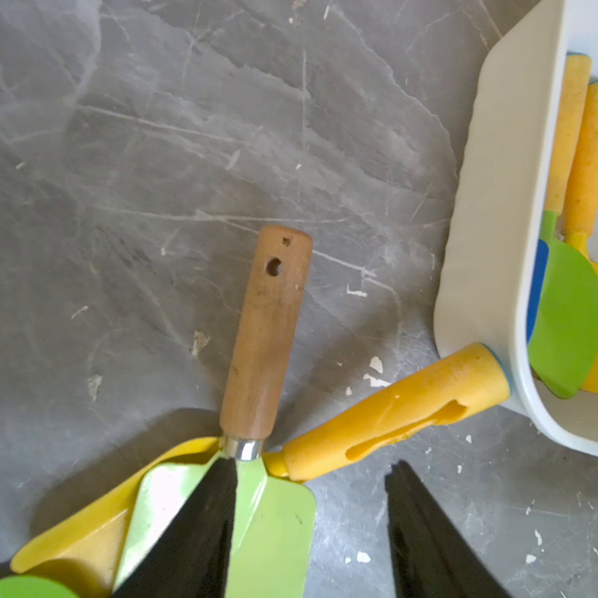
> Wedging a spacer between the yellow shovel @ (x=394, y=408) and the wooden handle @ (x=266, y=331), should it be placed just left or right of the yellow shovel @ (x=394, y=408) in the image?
Left
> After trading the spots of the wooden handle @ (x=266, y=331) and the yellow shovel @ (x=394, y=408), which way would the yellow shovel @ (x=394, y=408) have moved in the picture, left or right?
Left
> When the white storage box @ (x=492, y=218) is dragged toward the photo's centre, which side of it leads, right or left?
Left
